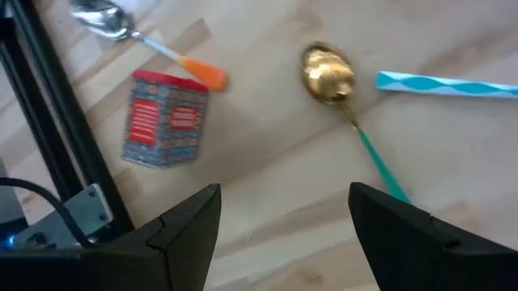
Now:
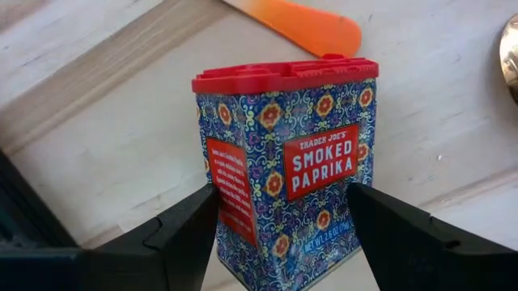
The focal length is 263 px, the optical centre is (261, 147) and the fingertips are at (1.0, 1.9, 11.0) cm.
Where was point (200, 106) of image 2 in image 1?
[137, 84]
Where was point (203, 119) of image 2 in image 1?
[136, 90]
